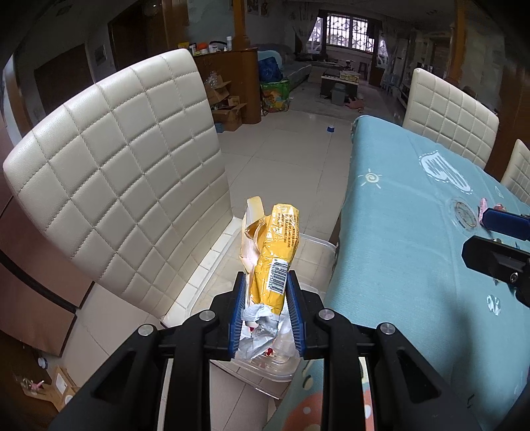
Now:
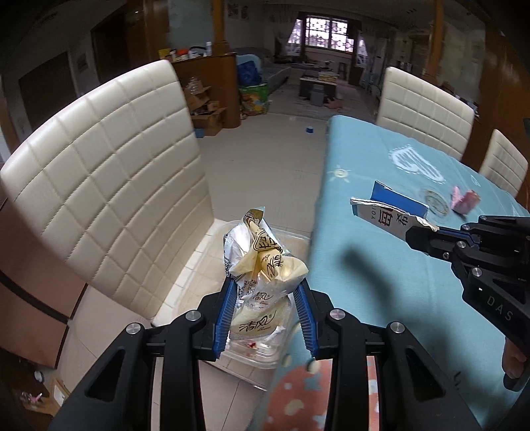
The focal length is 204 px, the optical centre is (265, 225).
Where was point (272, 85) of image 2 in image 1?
[293, 82]
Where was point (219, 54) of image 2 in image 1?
[239, 49]
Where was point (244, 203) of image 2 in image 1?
[265, 200]
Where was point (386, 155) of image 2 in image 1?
[416, 160]
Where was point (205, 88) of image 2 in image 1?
[225, 83]
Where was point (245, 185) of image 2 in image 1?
[265, 182]
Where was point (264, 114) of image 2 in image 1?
[285, 111]
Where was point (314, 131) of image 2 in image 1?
[335, 130]
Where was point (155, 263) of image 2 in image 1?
[169, 262]
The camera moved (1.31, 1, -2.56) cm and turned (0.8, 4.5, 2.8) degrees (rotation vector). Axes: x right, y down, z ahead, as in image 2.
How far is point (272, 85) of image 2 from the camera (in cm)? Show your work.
Match in image 1: (293, 82)
Lens distortion: too large to triangulate
Estimated depth ≈ 286.9 cm
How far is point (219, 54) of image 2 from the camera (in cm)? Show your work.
Match in image 1: (239, 49)
Lens distortion: too large to triangulate
Estimated depth ≈ 143.5 cm
